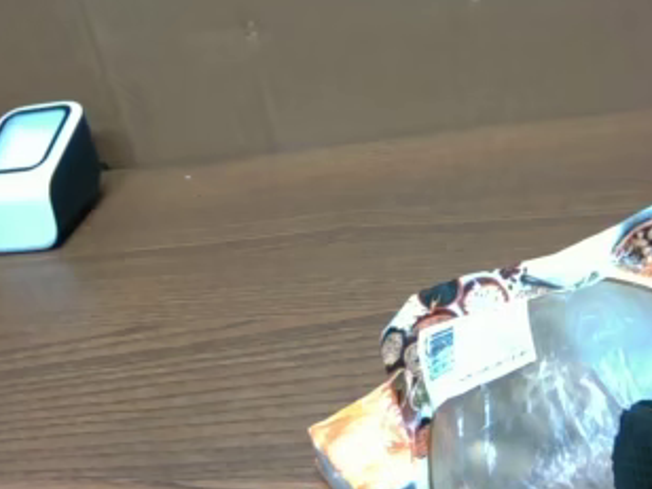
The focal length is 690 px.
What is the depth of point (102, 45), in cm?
64.1
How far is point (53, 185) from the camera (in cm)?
55.3
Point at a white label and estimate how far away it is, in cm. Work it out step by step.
Location: (477, 348)
Edge pixels: (422, 372), (533, 335)
Size in pixels = sqrt((533 - 422)**2 + (372 - 335)**2) = 117 px
True size ~ 4.7 cm
Depth = focal length * true size / size in pixels = 690 * 4.7 / 117 = 27.7 cm
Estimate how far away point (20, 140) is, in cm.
59.3
